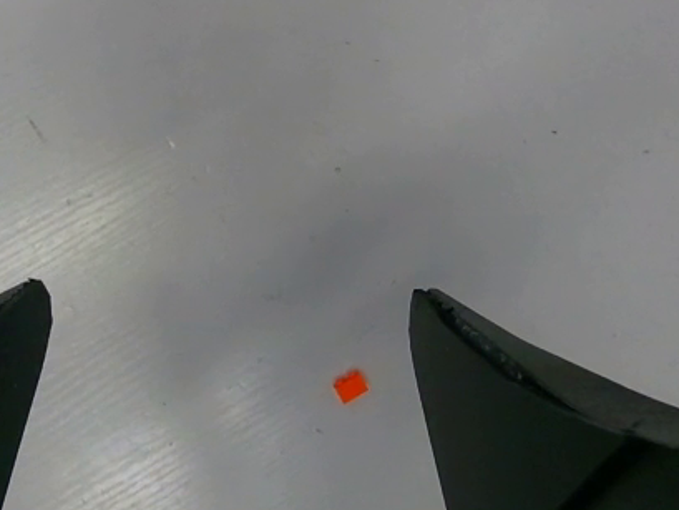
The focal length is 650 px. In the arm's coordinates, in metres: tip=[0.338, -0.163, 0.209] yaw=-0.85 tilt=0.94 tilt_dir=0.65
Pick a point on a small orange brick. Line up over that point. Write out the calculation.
Small orange brick: at (349, 386)
Going straight down, the gripper lands at: (208, 275)
Gap right in the picture ≈ 0.077 m
Gap up in the picture ≈ -0.060 m
Picture right, in the arm's axes = (cos(yaw), sin(yaw)) = (cos(-0.85), sin(-0.85)) = (0.660, -0.751)
Picture up, in the arm's axes = (-sin(yaw), cos(yaw)) = (0.751, 0.660)
Move = gap right × picture right + gap up × picture up = 0.077 × (0.660, -0.751) + (-0.060) × (0.751, 0.660) = (0.006, -0.097) m
Target = tip + move = (0.338, -0.163) + (0.006, -0.097) = (0.344, -0.260) m
Length of the move = √(0.006² + (-0.097)²) = 0.097 m
Lined up before moving (within 0.02 m)? 0.097 ≥ 0.02, so no
